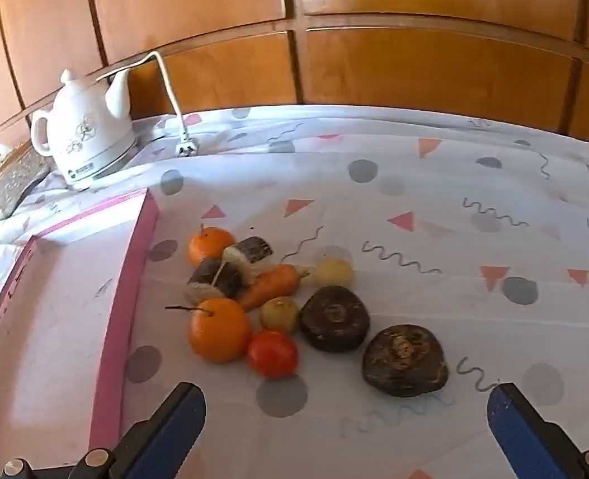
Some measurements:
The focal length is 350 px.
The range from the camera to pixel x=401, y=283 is 10 in.
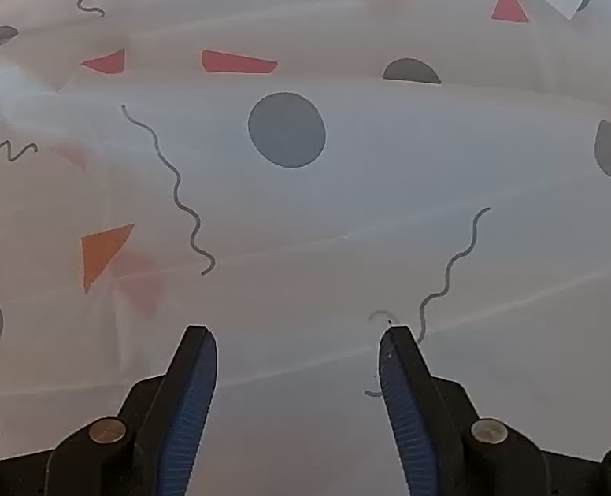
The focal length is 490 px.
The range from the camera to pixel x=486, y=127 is 7 in.
